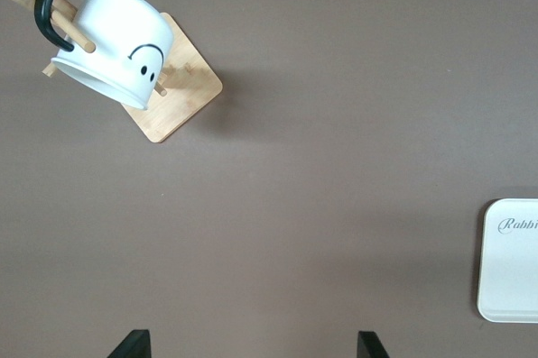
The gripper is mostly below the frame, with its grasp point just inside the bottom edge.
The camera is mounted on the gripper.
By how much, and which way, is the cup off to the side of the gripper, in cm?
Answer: Left: 12.4 cm
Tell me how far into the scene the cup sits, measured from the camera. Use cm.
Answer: Approx. 32.3 cm
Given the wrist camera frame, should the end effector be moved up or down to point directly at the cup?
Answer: Up
